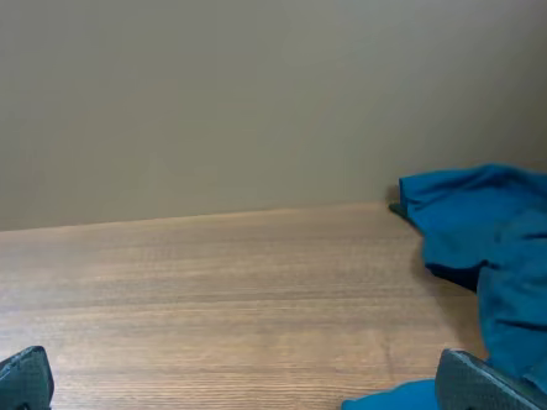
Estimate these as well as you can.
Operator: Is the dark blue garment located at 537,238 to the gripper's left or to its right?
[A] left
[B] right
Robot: B
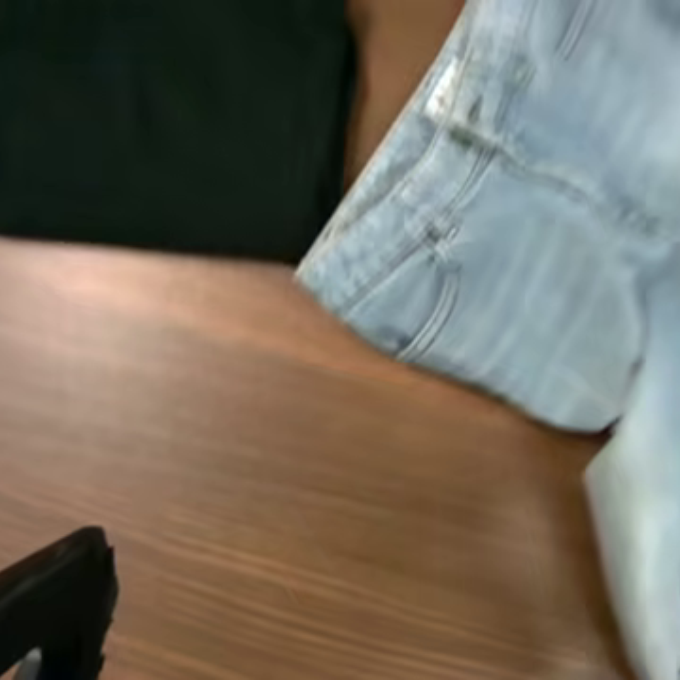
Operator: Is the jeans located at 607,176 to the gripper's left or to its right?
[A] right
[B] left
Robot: A
